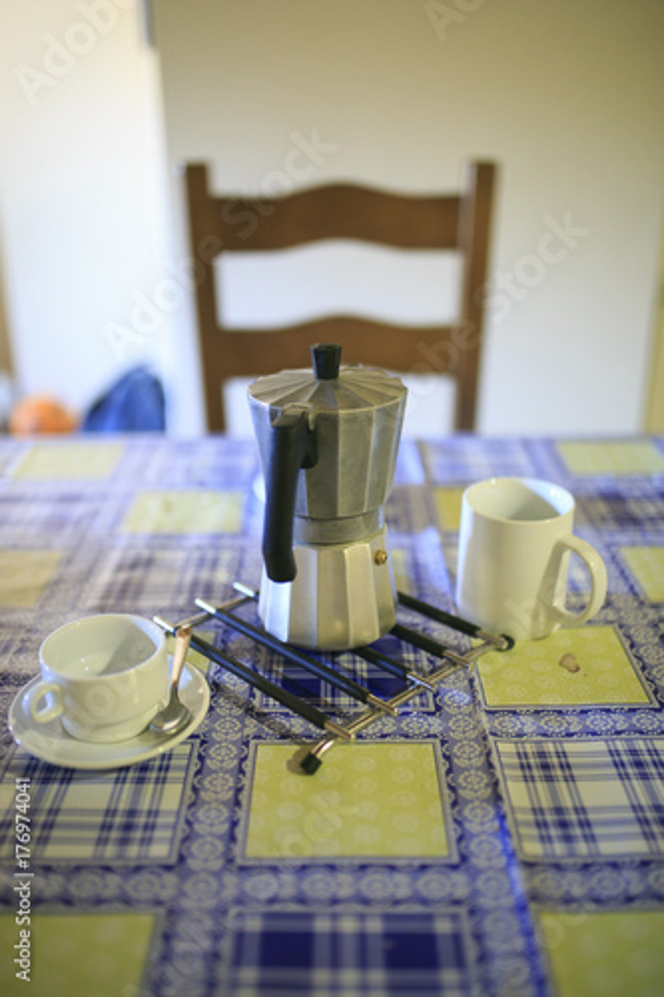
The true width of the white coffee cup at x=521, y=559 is 9.4 centimeters.
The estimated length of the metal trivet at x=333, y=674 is 23.6 centimeters.
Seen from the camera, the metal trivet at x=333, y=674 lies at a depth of 88.4 centimeters.
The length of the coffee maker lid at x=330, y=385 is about 10.2 centimeters.
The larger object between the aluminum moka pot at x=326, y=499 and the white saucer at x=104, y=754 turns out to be the aluminum moka pot.
